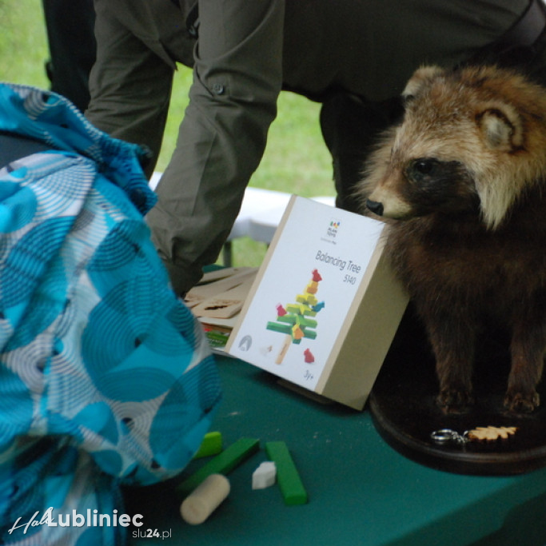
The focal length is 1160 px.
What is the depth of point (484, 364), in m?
1.41
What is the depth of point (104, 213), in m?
1.06
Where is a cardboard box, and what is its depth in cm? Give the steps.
Position in the image: (321, 304)
Opposite edges: (315, 392), (330, 207)
Span in the image = √((330 - 315)² + (392 - 207)²) = 186 px
Actual span ≈ 21.8 cm
Distance = focal length · actual span / span in the image = 1160 · 21.8 / 186 = 136.0 cm
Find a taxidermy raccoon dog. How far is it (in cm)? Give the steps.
Position in the image: (486, 218)
Opposite edges: (476, 69), (511, 410)
Span in the image = √((511 - 476)² + (410 - 69)²) = 343 px
Actual span ≈ 35.9 cm
Distance = focal length · actual span / span in the image = 1160 · 35.9 / 343 = 121.4 cm
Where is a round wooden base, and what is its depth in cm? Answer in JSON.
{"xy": [476, 456], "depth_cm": 118.4}
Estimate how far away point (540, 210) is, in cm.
119.9
